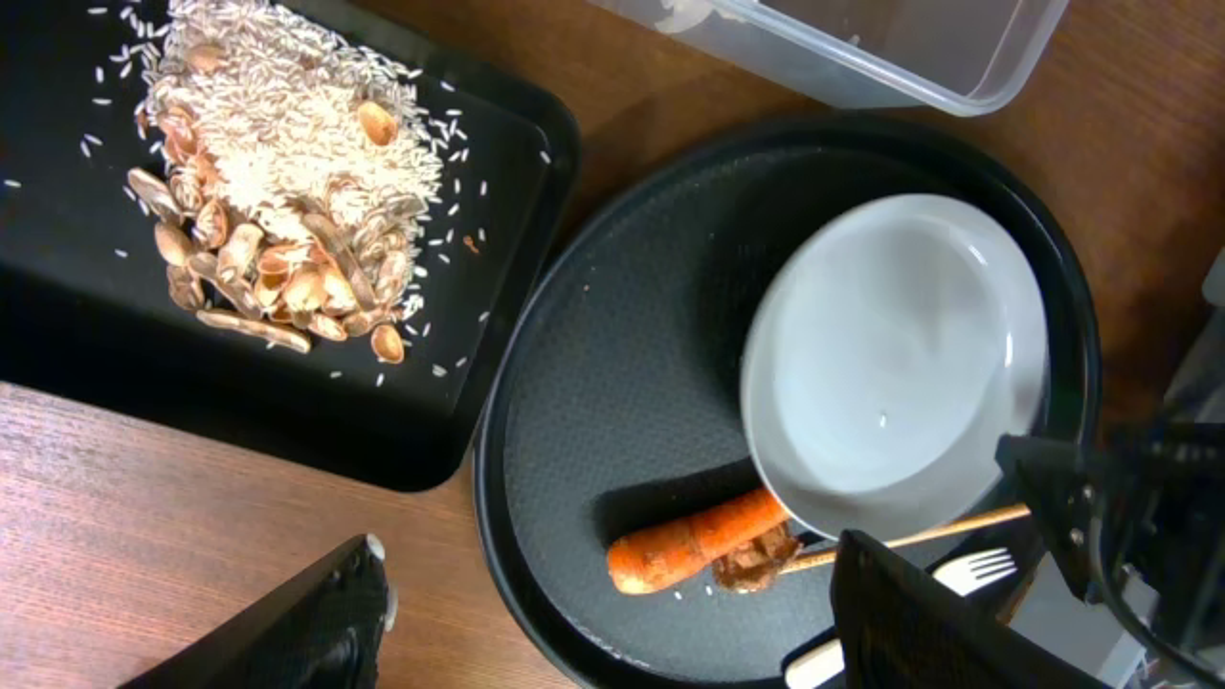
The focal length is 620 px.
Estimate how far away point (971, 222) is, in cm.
31.9
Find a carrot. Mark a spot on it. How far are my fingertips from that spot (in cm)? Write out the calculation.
Where the fingertips would meet: pixel (607, 565), depth ≈ 9.5 cm
Carrot: pixel (665, 552), depth ≈ 33.4 cm
Ahead = object depth - fingertip depth = 33.4 - 9.5 = 23.9 cm
Right of the fingertips ≈ 2.9 cm
Down from the fingertips ≈ 7.8 cm
Straight-line distance = √(ahead² + right² + down²) = √(23.9² + 2.9² + 7.8²) = 25.3 cm
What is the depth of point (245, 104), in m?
0.257
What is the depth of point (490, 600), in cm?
35.1
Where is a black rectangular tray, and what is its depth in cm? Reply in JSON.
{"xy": [100, 343], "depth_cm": 27.8}
